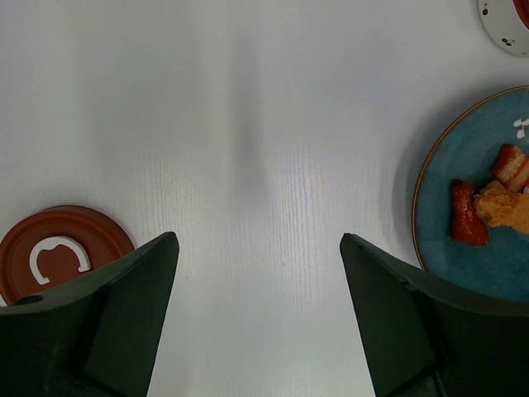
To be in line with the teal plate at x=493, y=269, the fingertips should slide 22.5 cm to the right.
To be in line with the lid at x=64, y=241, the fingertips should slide 17.0 cm to the left.
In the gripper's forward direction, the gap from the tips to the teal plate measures 7.2 cm.
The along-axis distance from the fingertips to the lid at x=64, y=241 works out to 6.7 cm.
